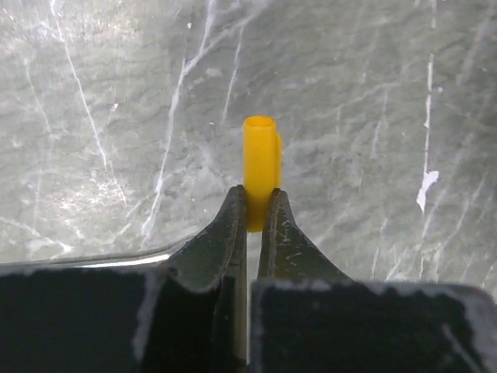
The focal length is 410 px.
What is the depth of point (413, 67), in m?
0.27
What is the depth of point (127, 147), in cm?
23.8
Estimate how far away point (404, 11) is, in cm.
25.7
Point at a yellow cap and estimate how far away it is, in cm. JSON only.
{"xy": [262, 145], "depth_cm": 13.5}
